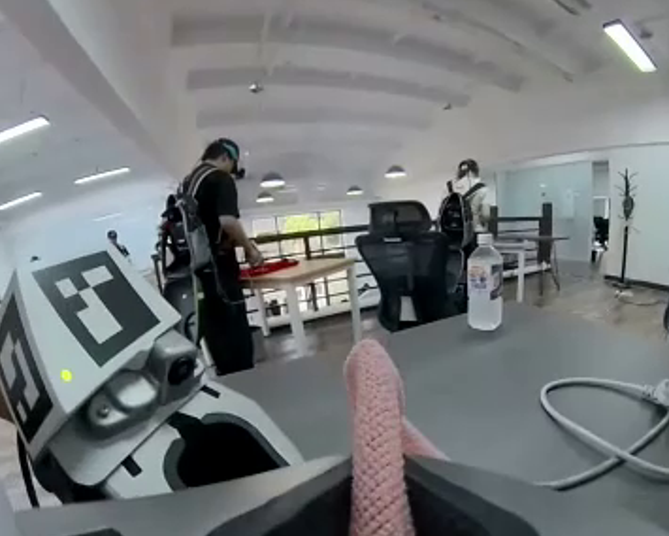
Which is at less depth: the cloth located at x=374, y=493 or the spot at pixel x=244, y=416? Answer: The cloth located at x=374, y=493
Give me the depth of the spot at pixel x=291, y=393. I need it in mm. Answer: Around 410 mm
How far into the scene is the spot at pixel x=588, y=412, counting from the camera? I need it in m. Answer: Around 0.229 m
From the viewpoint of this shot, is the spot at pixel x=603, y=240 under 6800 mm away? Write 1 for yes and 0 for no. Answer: 1
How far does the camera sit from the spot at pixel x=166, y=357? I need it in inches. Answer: Around 5.4 in
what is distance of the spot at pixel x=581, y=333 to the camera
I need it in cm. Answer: Around 43.2 cm
